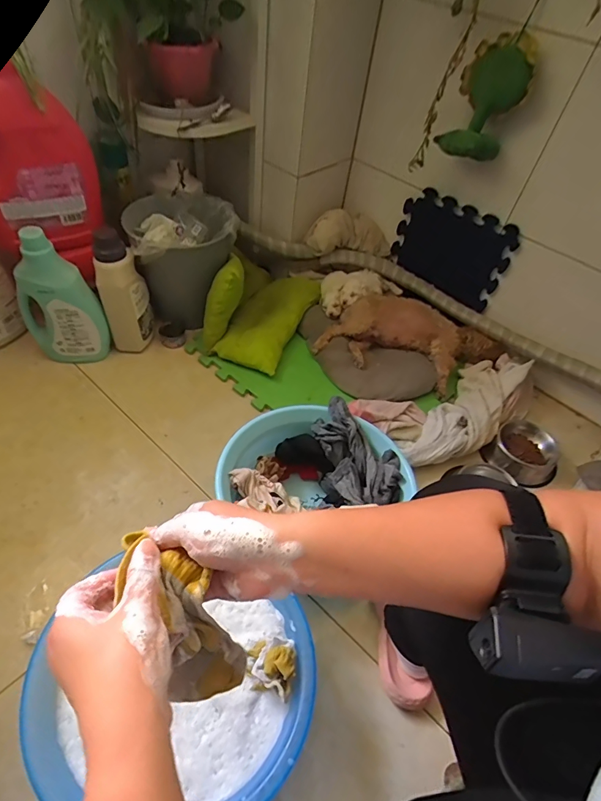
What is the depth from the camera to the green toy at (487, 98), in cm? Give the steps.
Opposite edges: (523, 31), (462, 158)
Actual size across the line of sight ≈ 26.9 cm
Apparent size = √((523 − 462)² + (158 − 31)²) = 141 px
Focal length ≈ 420 px
Distance = focal length × actual size / apparent size = 420 × 26.9 / 141 = 80.1 cm
